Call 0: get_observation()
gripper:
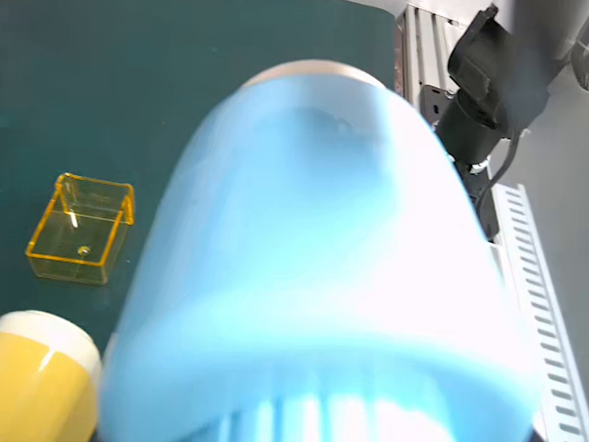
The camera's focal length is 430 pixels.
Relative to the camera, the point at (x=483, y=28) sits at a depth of 328 mm.
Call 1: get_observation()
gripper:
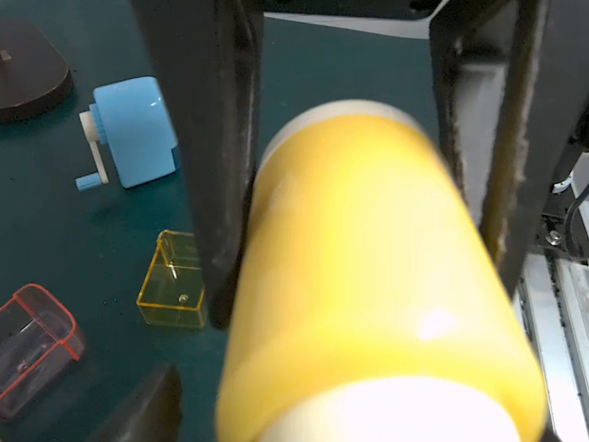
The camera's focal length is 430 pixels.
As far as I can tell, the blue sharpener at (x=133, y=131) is 366 mm from the camera.
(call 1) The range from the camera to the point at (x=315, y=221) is 71 mm.
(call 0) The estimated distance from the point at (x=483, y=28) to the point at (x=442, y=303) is 344 mm.
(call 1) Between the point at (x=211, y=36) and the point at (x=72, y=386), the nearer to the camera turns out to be the point at (x=211, y=36).
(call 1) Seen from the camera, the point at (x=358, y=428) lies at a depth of 56 mm.
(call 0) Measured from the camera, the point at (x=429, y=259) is 61 mm away.
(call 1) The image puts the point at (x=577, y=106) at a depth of 65 mm.
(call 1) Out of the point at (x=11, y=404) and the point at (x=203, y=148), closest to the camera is the point at (x=203, y=148).
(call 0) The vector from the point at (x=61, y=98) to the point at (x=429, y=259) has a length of 395 mm.
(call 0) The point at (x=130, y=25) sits 447 mm from the camera.
